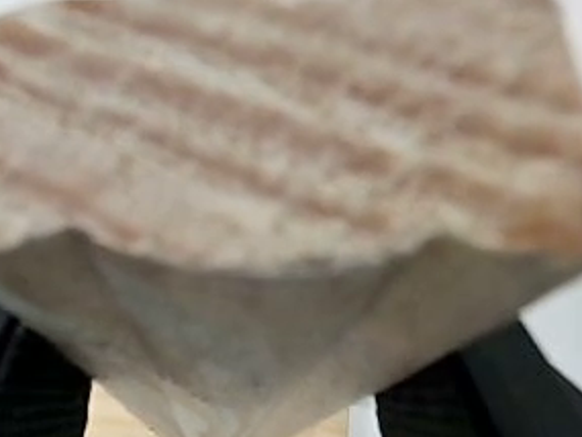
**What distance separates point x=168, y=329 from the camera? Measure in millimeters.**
55

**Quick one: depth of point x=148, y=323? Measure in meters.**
0.055

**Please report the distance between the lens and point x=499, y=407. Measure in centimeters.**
6.3

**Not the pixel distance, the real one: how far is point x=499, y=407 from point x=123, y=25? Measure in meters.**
0.051

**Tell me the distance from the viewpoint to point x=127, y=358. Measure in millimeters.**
62

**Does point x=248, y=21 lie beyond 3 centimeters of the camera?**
yep

